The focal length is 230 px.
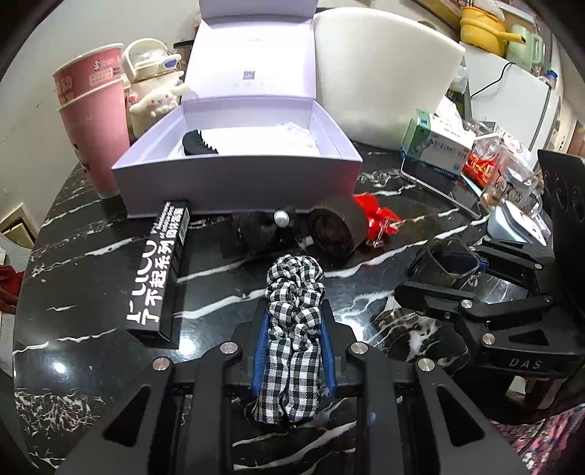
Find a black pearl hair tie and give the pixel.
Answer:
(263, 226)

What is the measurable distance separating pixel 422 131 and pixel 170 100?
1.289 ft

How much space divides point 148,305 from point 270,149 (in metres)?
0.243

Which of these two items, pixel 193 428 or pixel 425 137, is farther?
pixel 425 137

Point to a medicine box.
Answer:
[435, 149]

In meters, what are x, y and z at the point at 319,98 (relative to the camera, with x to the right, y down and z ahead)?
(0.048, -0.263, 0.331)

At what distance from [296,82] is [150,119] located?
24.1cm

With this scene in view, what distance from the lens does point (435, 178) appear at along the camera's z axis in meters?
0.296

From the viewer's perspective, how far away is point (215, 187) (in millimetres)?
176

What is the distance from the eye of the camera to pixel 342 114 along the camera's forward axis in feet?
1.064

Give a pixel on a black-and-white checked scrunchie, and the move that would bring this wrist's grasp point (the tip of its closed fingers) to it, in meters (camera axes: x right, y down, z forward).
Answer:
(294, 322), offset (0.002, 0.000, -0.029)

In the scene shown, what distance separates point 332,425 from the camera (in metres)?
0.096

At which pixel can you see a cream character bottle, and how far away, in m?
(155, 94), 0.228 m

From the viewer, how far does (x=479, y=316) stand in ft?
0.264

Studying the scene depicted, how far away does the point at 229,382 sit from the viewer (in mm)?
66

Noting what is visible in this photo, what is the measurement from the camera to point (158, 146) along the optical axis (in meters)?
0.227

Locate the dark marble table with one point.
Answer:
[91,274]

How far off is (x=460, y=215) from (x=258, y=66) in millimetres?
390

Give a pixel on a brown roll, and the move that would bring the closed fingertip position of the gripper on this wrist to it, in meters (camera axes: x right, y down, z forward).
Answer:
[338,228], offset (0.034, -0.048, 0.027)

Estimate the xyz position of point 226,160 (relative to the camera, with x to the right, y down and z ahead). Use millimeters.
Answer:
(-50, -66, 159)

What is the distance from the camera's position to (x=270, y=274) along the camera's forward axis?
0.120 metres

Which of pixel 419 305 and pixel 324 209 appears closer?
pixel 419 305

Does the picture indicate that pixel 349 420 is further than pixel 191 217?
No
